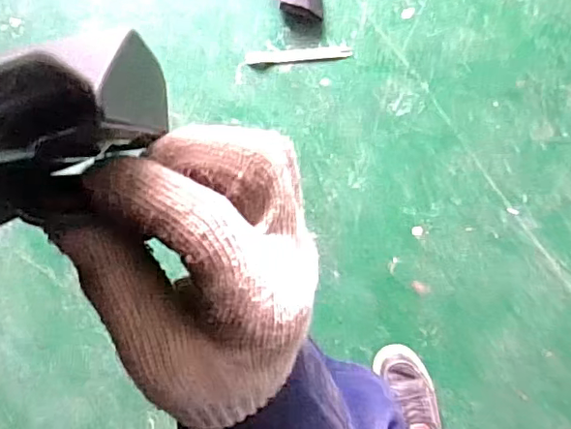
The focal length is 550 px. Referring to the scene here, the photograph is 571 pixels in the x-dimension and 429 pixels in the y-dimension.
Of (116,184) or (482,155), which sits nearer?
(116,184)

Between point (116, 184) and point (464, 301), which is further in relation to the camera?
point (464, 301)

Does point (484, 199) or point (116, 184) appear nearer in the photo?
point (116, 184)

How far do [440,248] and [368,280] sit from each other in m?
0.164

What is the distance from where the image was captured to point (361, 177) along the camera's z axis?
3.939 feet

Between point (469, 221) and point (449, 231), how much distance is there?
0.048 m

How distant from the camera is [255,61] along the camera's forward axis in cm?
118.4

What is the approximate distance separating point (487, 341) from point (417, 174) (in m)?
0.356

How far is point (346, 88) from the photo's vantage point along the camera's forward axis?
1198mm

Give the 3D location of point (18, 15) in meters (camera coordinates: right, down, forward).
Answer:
(-0.607, -0.452, 1.161)

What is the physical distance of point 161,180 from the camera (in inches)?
7.35

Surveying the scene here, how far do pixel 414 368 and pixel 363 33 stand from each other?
0.691 metres

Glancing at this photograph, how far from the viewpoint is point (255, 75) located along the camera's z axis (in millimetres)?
1190

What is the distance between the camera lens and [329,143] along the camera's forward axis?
120.3 cm

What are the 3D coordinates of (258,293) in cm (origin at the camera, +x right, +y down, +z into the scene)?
(-1.0, 2.6, 19.8)

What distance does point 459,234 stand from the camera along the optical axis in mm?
1210

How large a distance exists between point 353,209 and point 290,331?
1010 mm

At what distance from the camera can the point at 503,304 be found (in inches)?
47.87

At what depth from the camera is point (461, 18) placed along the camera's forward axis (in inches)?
47.03

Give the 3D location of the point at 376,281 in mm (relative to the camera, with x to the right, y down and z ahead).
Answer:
(187, 131, 1216)

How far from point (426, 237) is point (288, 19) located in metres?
0.551
